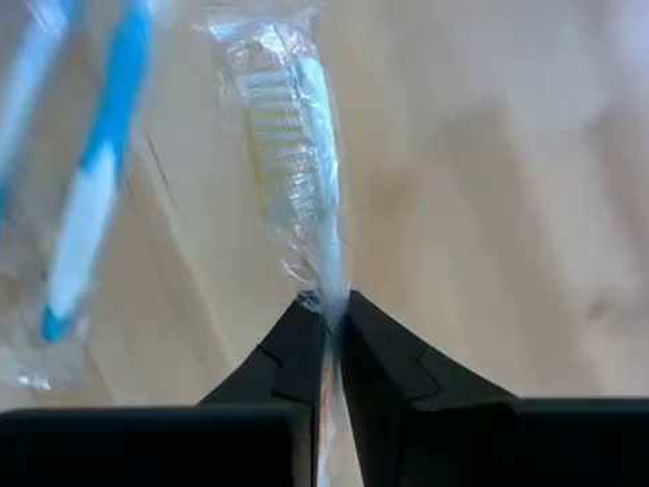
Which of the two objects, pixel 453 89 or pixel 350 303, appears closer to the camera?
pixel 350 303

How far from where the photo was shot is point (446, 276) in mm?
182

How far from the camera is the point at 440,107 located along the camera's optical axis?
0.580ft

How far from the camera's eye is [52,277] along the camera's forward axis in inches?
6.12

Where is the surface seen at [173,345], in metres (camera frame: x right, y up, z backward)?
(-0.058, -0.039, -0.166)

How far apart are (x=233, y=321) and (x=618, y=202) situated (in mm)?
168

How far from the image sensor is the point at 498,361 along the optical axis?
18.9 centimetres

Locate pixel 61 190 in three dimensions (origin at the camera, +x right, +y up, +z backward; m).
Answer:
(-0.096, 0.019, -0.154)

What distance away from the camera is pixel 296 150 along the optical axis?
9.1cm

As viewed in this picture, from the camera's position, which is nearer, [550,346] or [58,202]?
[58,202]

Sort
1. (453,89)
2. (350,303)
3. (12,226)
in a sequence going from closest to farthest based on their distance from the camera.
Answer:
(350,303)
(12,226)
(453,89)

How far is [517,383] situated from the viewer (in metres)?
0.191

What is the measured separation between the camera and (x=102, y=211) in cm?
15.6

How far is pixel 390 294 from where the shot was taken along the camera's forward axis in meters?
0.179

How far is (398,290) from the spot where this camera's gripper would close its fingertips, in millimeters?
74

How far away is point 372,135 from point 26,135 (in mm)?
127

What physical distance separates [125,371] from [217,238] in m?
0.062

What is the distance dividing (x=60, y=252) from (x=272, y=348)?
0.395ft

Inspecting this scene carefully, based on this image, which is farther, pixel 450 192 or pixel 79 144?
pixel 450 192

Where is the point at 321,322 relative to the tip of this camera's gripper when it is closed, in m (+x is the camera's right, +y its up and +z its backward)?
(-0.004, 0.002, 0.022)

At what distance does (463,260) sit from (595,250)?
0.059m

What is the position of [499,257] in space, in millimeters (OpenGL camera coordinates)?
(71, -6, -186)

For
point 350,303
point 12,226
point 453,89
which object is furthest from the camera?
point 453,89

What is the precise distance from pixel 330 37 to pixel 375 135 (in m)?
0.041

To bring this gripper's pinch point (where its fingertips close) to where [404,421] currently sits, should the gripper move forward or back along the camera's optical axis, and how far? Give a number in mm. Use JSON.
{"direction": "back", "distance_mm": 46}

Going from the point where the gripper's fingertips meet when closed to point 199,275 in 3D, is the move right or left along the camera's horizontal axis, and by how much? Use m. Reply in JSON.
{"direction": "left", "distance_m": 0.051}

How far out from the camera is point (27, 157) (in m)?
0.151
